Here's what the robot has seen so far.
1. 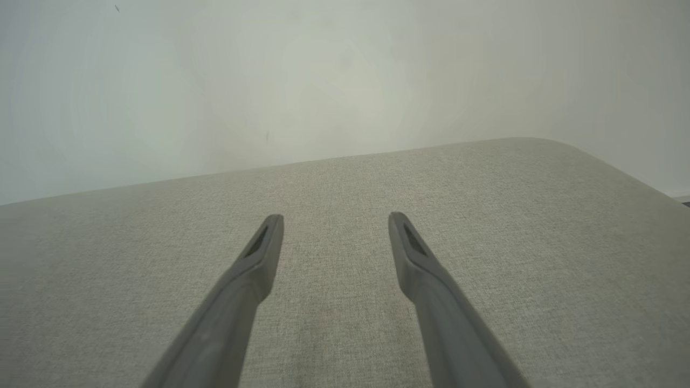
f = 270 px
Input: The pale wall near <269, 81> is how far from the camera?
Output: 48.1 cm
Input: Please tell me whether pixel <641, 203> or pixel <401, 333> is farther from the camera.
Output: Pixel <641, 203>
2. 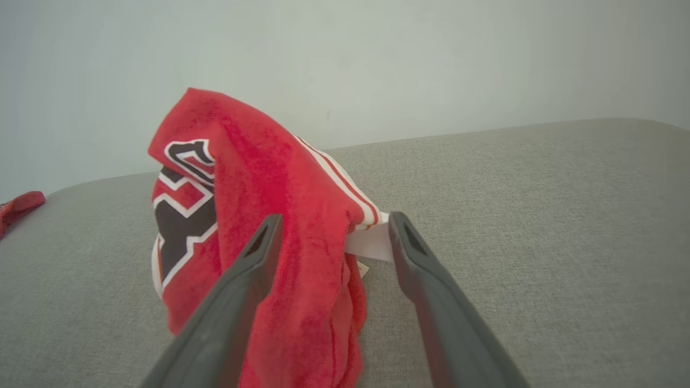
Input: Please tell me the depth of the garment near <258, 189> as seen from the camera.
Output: 13.1 cm
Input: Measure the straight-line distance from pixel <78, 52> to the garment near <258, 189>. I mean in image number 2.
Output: 67.7 cm
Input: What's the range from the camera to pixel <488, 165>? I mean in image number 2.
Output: 28.1 cm
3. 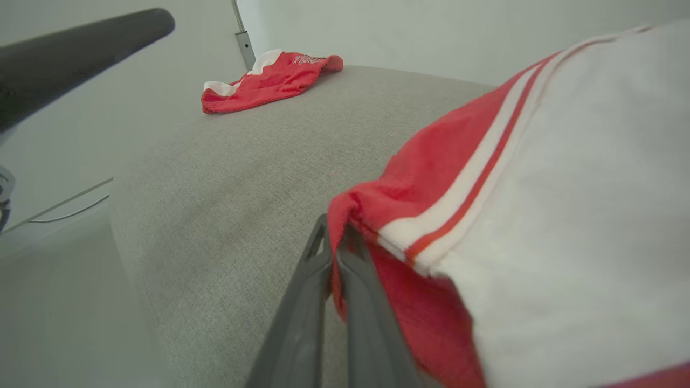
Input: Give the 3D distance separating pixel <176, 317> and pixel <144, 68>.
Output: 96.6 cm
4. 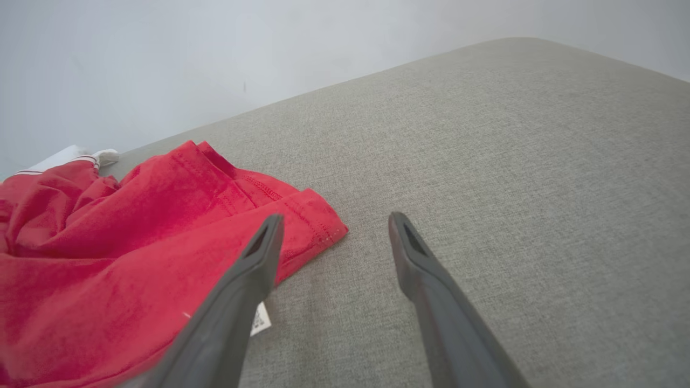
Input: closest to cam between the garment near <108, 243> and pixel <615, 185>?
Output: Pixel <615, 185>
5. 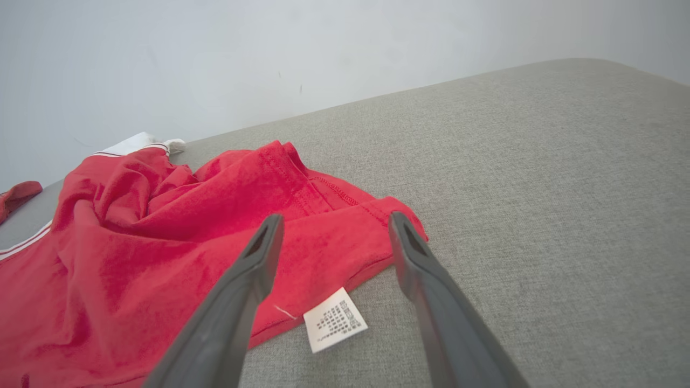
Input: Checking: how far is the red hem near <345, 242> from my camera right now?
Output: 16.5 cm
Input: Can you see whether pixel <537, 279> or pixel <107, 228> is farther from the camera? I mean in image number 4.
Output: Pixel <107, 228>
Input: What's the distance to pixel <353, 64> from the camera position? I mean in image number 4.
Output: 53.0 cm
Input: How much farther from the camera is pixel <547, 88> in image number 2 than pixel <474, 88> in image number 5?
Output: 11.7 cm
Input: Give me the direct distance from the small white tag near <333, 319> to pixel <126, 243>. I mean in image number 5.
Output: 14.9 cm
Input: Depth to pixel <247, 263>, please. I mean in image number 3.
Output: 19.7 cm
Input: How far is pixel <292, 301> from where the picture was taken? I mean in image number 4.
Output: 14.3 cm
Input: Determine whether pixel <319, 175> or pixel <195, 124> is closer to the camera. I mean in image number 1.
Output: Pixel <319, 175>
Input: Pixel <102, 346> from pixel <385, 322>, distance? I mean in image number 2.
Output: 21.2 cm
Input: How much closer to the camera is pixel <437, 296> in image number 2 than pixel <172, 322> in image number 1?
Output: 10.1 cm
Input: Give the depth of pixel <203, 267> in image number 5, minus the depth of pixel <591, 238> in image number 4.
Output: 3.8 cm
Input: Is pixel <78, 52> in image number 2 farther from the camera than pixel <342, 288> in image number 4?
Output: Yes
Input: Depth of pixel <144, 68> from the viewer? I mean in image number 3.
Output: 80.2 cm
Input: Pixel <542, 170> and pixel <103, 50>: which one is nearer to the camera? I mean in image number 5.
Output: Pixel <542, 170>
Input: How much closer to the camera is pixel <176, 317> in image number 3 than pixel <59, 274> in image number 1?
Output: 3.4 cm
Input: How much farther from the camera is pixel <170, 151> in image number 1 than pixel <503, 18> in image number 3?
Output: 8.9 cm
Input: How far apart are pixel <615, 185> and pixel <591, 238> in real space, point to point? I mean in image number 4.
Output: 4.6 cm
